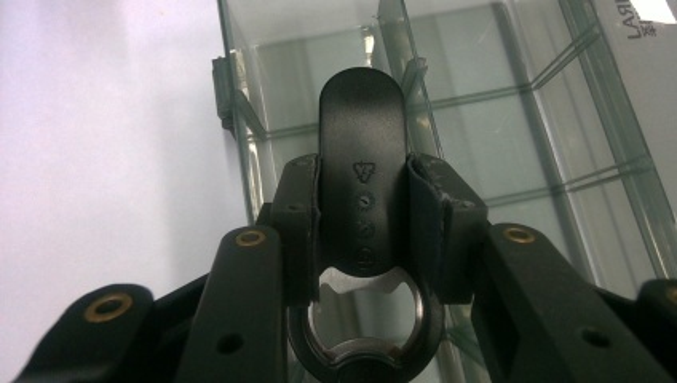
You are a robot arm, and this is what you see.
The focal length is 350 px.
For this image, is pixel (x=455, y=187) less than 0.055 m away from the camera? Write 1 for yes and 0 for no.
0

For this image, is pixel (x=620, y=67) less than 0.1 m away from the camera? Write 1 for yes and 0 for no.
0

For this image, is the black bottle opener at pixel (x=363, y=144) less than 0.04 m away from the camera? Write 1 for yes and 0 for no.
0

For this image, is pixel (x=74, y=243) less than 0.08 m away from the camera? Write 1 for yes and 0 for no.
0

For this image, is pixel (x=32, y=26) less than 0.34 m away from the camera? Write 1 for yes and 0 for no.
1

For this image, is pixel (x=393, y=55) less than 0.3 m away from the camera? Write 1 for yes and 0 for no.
1

